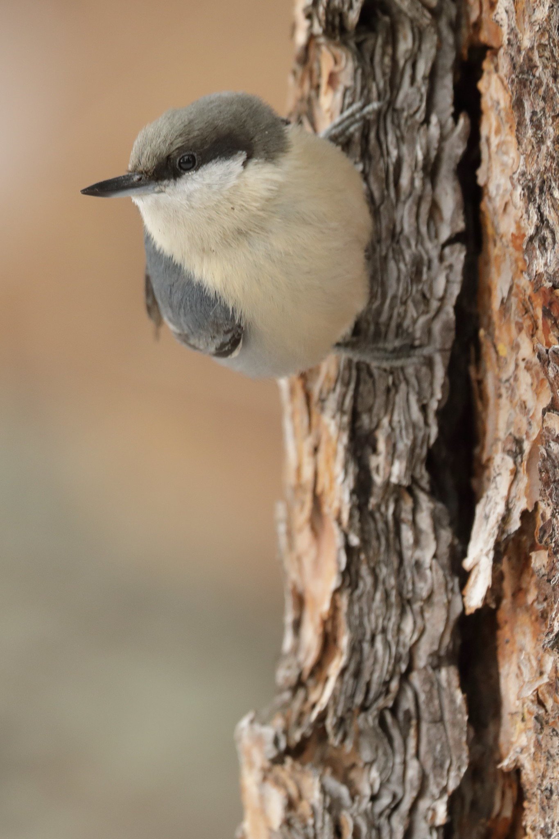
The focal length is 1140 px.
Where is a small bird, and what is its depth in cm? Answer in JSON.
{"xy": [252, 233], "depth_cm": 23.5}
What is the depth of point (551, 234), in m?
0.208
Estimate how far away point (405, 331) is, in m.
0.260
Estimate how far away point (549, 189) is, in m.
0.208
